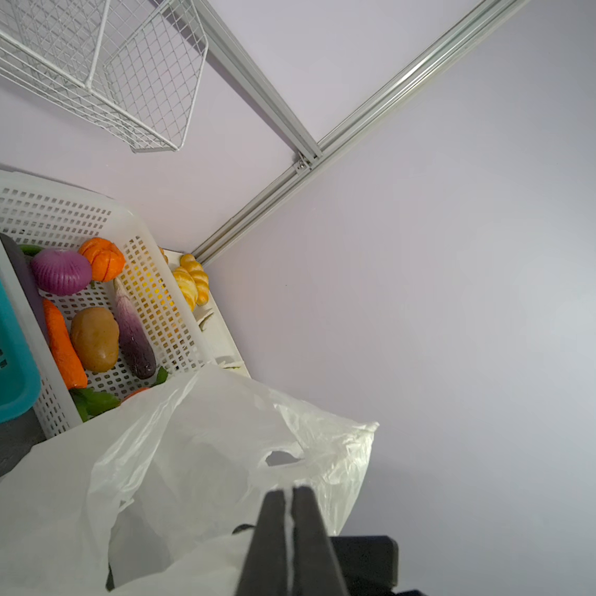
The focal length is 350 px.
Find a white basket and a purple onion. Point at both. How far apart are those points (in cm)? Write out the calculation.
White basket: pixel (43, 212), depth: about 49.5 cm
Purple onion: pixel (61, 269), depth: about 47.8 cm
Difference across the image: about 8.4 cm
Depth difference = 49.5 - 47.8 = 1.7 cm
Straight-line distance = sqrt(difference across the image^2 + depth difference^2) = sqrt(8.4^2 + 1.7^2) = 8.6 cm
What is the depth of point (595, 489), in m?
0.584
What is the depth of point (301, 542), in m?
0.072
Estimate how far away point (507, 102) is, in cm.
65.7
